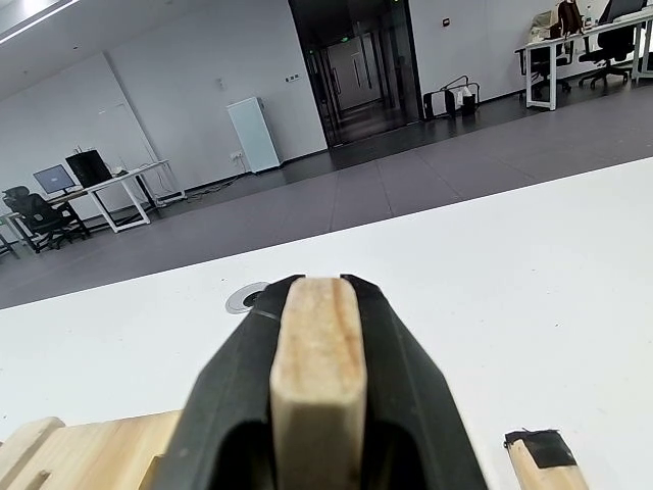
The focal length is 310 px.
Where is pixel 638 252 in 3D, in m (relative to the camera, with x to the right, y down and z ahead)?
(0.246, -0.007, 0.241)

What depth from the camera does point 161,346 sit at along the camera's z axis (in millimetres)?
308

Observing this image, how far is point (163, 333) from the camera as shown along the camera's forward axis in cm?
32.7

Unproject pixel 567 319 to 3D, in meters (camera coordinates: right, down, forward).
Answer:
(0.161, 0.038, 0.206)

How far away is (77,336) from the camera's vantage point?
37.8cm

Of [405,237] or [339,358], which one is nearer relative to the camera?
[339,358]

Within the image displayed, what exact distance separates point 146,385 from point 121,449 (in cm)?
9.2

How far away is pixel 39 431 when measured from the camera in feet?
0.704

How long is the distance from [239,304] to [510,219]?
0.307 metres

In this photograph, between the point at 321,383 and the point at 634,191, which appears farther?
the point at 634,191

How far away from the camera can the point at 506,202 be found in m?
0.370

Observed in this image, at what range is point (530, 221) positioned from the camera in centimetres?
32.2

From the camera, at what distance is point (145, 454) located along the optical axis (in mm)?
171

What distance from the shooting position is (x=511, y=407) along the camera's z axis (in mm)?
164

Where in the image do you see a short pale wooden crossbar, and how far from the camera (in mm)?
(317, 357), 66 mm

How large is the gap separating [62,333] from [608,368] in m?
0.543

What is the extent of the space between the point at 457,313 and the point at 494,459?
0.112 meters

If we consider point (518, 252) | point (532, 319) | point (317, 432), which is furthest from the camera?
point (518, 252)
